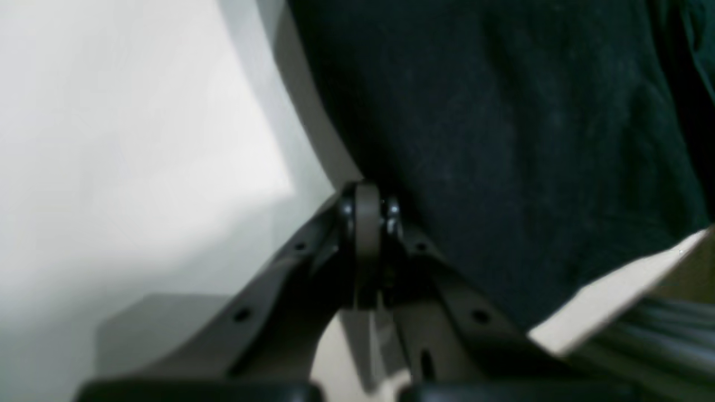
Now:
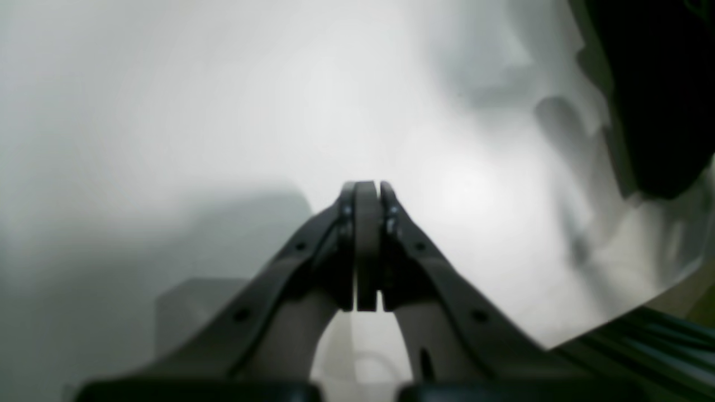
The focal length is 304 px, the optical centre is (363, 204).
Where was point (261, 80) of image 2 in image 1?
[198, 35]
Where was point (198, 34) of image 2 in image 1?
out of view
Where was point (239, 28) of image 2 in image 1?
out of view
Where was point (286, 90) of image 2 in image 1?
[233, 49]
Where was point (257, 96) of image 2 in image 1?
[193, 56]
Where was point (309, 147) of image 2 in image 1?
[268, 122]
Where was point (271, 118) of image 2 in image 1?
[215, 85]
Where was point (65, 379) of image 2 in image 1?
out of view
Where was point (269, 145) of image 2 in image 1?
[214, 121]
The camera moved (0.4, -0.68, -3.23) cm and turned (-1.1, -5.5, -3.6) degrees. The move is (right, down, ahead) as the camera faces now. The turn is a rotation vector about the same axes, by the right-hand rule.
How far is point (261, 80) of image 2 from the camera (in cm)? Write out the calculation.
In image 1: (198, 35)
Lens distortion: small
Corrected for the turn = (198, 35) rotated by (1.1, 5.5, 3.6) degrees = (243, 26)
Parallax in y = 26 − 80 = -54 px
Pixels from centre = 26 − 204 = -178 px
Depth = (focal length × move down − pixels from centre × move ahead) ÷ parallax = (304 × (-0.68) − (-178) × (-3.23)) ÷ (-54) = (-206.72 − 574.94) ÷ (-54) = -781.66 ÷ (-54) = 14.5 cm
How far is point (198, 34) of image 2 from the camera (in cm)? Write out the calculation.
In image 1: out of view, so can't triangulate
Depth by eye ≈ 13.4 cm
